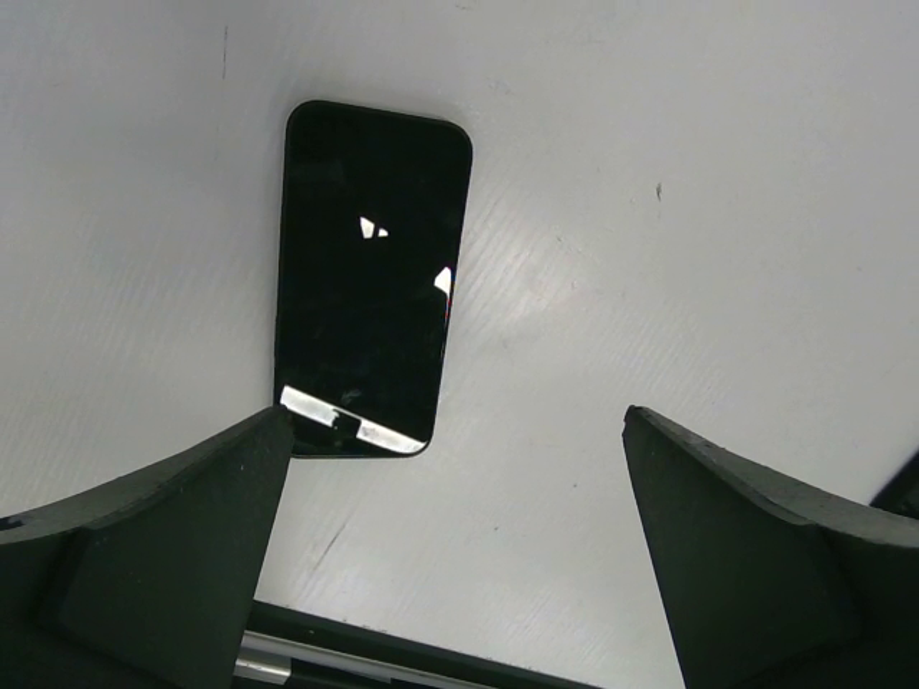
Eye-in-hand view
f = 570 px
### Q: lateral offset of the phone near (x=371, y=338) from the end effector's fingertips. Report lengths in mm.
left: 37

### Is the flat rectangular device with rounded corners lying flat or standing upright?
It is lying flat on the surface.

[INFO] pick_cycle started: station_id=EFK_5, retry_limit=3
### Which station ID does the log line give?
EFK_5

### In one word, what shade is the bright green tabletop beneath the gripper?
Grey

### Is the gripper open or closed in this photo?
The gripper is open, with a wide gap between its two fingers.

